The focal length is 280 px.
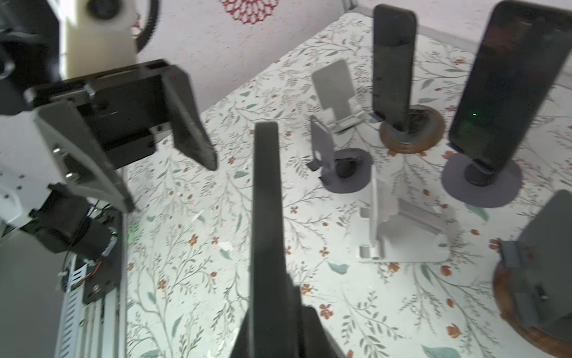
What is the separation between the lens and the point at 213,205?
518 millimetres

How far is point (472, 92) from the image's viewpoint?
297 mm

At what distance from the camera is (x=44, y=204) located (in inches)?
17.39

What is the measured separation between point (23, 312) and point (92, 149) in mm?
600

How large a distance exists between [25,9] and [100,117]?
0.091m

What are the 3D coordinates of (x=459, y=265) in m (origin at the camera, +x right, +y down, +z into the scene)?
(0.189, 0.088, 0.318)

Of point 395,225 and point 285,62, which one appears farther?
point 285,62

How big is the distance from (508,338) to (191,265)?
401 millimetres

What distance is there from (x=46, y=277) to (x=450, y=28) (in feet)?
3.107

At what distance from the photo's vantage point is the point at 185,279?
1.475 feet

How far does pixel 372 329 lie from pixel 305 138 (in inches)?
12.18

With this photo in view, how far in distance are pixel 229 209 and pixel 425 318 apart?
32.3cm

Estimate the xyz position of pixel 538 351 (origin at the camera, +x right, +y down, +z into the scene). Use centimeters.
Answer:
(22.1, 14.0, 26.0)

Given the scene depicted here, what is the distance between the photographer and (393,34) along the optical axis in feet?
1.082

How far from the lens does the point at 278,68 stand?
70.7 cm

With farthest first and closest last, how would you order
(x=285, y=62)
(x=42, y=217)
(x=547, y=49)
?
(x=285, y=62) → (x=42, y=217) → (x=547, y=49)

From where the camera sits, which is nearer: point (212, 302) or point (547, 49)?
point (547, 49)

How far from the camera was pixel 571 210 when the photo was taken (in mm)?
191

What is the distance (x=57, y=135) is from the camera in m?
0.167

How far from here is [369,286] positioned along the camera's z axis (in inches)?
13.45

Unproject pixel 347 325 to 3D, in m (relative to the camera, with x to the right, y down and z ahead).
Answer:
(0.068, 0.152, 0.328)

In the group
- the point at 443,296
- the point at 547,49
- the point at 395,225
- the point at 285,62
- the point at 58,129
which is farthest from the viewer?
the point at 285,62
